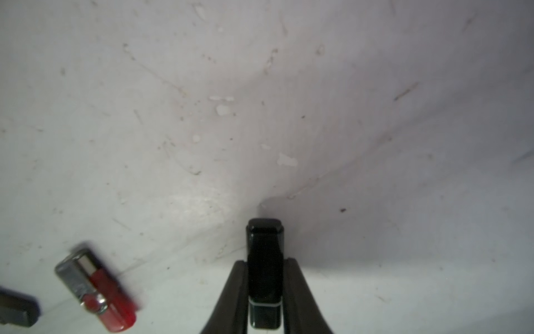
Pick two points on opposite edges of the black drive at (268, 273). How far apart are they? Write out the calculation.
Physical size: about 1.6 cm
Opposite edges: (248, 273), (283, 273)
Apparent size = 283 - 248 = 35 px
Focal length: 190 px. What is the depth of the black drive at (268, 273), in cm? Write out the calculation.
Distance = focal length * physical size / apparent size = 190 * 1.6 / 35 = 8.7 cm
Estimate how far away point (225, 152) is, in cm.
8.9
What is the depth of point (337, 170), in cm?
8.6
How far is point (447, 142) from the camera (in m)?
0.078
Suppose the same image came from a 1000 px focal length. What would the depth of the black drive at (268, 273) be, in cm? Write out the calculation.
Distance = focal length * physical size / apparent size = 1000 * 1.6 / 35 = 45.7 cm
